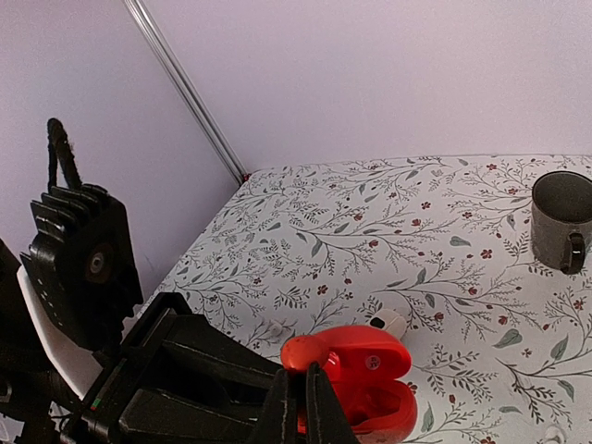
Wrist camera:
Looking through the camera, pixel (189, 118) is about 77.3 cm away.
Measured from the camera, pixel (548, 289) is 27.9 cm away.
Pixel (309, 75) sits 57.5 cm from the camera.
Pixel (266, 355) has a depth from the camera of 40.0 cm.
